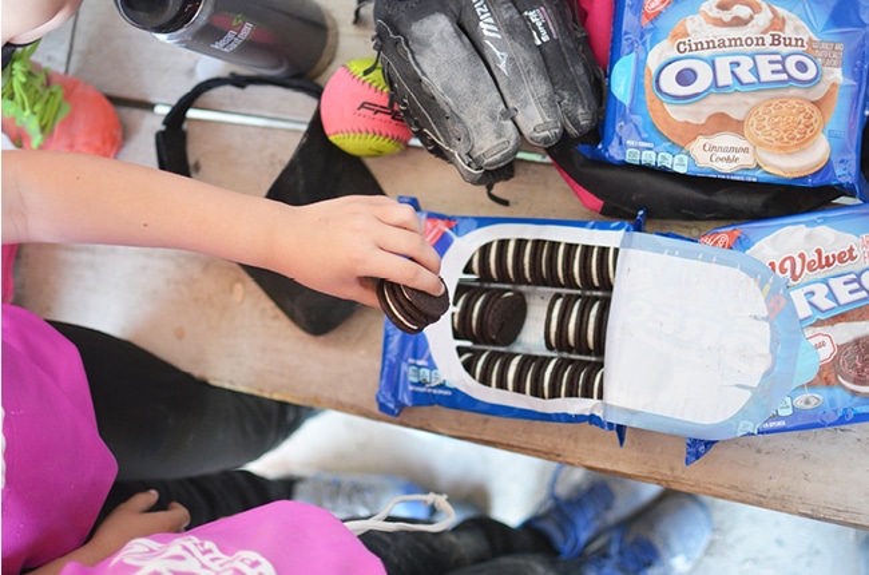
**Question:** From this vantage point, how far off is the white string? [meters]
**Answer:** ~1.23 meters

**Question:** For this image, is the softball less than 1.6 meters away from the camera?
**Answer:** yes

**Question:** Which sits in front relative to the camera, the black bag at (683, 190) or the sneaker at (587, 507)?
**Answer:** the black bag

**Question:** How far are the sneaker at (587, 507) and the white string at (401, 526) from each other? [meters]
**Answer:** ~0.30 meters

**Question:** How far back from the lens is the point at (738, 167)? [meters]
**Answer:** ~1.19 meters

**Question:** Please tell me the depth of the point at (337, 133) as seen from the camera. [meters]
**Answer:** ~1.32 meters

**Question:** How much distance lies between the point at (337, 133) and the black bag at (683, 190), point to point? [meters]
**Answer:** ~0.37 meters

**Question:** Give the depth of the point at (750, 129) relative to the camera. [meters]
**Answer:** ~1.19 meters

